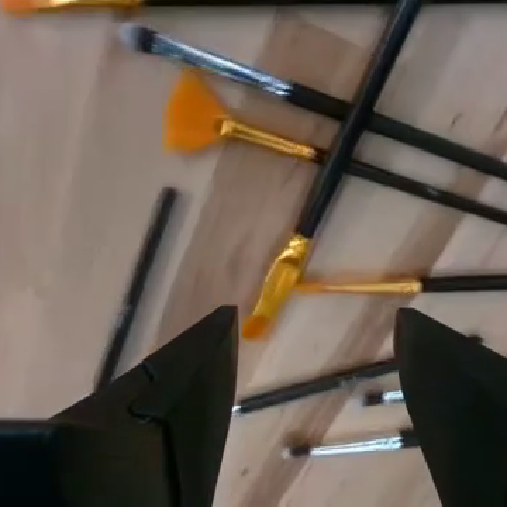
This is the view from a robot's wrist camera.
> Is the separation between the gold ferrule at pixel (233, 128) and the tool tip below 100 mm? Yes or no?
yes
